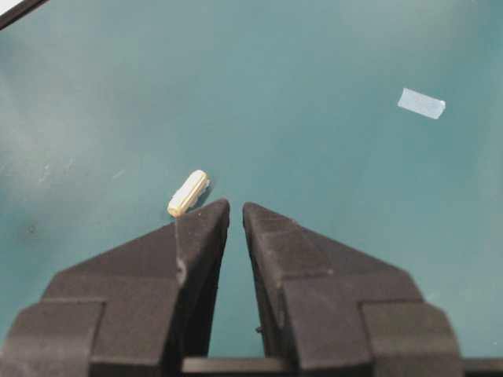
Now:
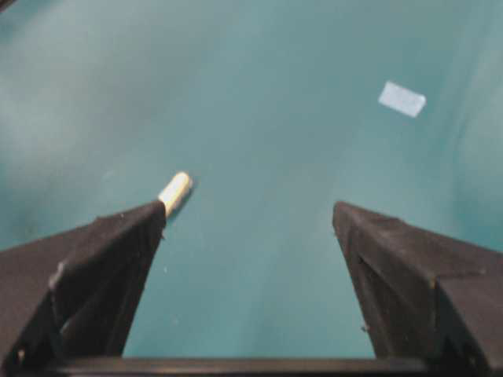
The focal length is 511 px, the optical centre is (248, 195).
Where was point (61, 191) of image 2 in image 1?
[69, 191]
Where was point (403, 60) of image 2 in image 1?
[417, 69]
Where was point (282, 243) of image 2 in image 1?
hidden
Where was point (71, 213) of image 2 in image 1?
[79, 212]
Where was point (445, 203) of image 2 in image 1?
[480, 200]
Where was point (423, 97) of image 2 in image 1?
[443, 102]
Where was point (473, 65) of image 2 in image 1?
[488, 73]
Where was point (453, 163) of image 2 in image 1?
[483, 162]
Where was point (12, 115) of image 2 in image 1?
[19, 120]
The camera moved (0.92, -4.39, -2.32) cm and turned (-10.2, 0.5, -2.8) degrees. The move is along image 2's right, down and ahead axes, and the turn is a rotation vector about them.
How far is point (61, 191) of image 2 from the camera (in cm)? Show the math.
In image 1: (69, 191)
Lens distortion: small
With the camera's turn undone = (69, 191) rotated by (10.2, -0.5, 2.8) degrees = (63, 90)
Disparity in y = 90 - 191 = -101 px
Pixels from centre = 90 - 195 = -105 px
Depth = (focal length × move down - pixels from centre × move ahead) / disparity = (511 × (-4.39) - (-105) × (-2.32)) / (-101) = (-2243.29 - 243.6) / (-101) = -2486.89 / (-101) = 24.6 cm
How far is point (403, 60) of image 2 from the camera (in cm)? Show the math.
In image 1: (417, 69)
Lens distortion: small
With the camera's turn undone = (417, 69) rotated by (10.2, -0.5, 2.8) degrees = (431, -23)
Disparity in y = -23 - 60 = -83 px
Pixels from centre = -23 - 195 = -218 px
Depth = (focal length × move down - pixels from centre × move ahead) / disparity = (511 × (-4.39) - (-218) × (-2.32)) / (-83) = (-2243.29 - 505.76) / (-83) = -2749.05 / (-83) = 33.1 cm
